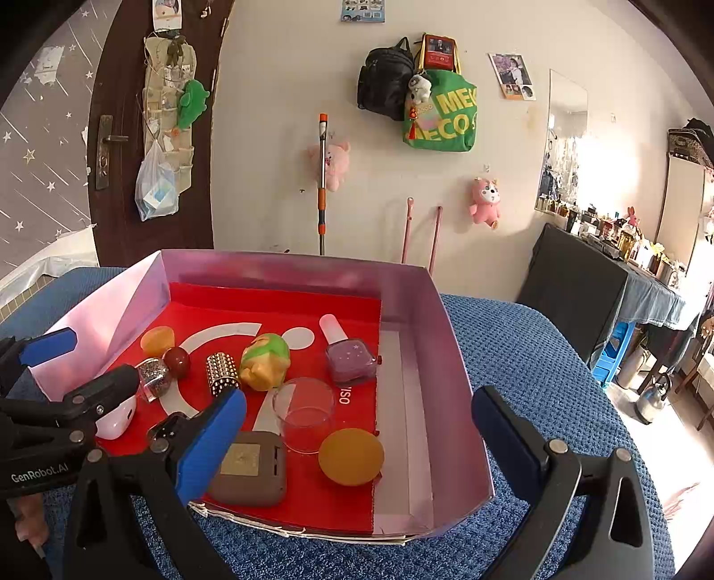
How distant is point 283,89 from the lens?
0.963m

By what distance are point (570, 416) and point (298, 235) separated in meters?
1.367

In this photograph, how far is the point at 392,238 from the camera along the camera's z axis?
1.329 metres

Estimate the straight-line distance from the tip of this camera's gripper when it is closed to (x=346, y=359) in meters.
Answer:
0.080

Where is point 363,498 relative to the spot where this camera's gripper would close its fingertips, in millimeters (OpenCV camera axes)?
(2, 72, 2)

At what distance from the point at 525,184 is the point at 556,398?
4.482 ft

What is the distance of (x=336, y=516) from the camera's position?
0.119 meters

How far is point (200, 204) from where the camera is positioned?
1176 millimetres

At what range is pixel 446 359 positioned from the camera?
6.64 inches

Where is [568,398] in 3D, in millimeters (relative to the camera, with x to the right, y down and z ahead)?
(210, 88, 203)

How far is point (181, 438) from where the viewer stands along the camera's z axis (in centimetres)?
6.6

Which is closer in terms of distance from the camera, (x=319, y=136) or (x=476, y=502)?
(x=476, y=502)

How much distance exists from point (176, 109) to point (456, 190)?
4.394ft

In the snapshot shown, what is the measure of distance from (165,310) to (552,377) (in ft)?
1.459

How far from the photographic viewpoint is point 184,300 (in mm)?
282

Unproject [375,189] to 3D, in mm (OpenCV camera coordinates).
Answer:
(86, -570, 1212)

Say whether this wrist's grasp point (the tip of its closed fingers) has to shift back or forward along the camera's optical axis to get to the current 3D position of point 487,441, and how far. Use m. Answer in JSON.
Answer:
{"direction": "back", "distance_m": 0.041}

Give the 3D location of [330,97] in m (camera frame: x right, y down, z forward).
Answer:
(-0.127, -0.984, 0.987)

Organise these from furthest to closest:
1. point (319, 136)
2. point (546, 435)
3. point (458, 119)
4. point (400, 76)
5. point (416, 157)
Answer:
point (416, 157) → point (319, 136) → point (458, 119) → point (400, 76) → point (546, 435)

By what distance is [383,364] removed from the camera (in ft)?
0.785

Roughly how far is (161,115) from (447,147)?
3.941ft

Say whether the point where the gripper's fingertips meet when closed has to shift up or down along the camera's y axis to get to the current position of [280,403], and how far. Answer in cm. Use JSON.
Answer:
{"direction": "down", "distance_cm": 1.9}

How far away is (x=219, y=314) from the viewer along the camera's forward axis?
0.277 meters

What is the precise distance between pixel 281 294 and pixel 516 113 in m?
1.461

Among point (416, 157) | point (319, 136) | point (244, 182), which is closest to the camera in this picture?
point (319, 136)

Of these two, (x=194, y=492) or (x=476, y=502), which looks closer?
(x=194, y=492)

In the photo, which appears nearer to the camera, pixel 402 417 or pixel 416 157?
pixel 402 417
